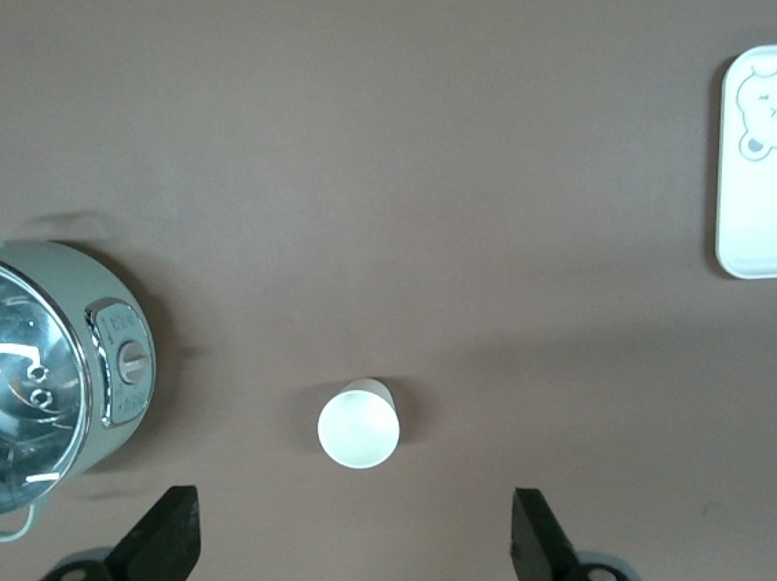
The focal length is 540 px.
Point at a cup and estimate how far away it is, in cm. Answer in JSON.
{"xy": [358, 425], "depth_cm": 49.9}
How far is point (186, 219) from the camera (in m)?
0.56
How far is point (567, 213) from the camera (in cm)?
54.5
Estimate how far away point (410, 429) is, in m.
0.59
